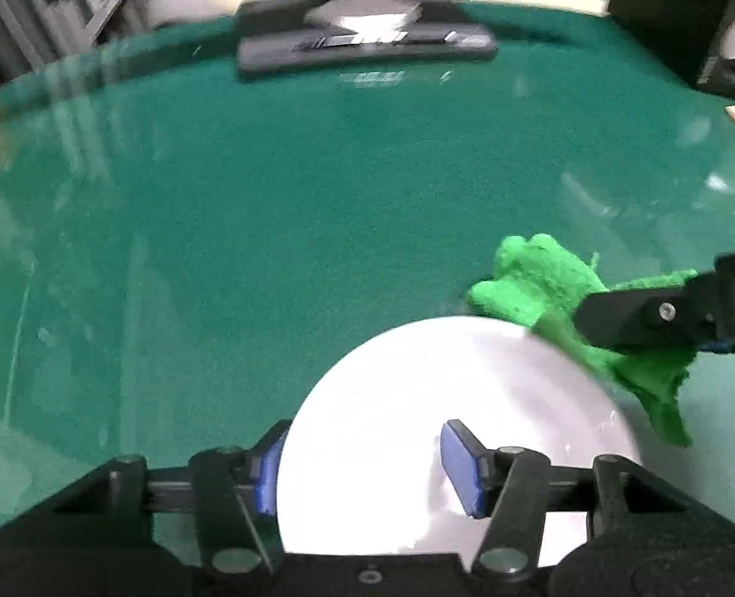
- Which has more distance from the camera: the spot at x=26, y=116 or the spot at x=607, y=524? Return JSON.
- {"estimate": "spot at x=26, y=116"}
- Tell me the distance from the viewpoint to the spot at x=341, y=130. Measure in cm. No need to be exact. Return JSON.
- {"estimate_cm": 30}
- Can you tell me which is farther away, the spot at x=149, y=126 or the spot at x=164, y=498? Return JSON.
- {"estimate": "spot at x=149, y=126"}
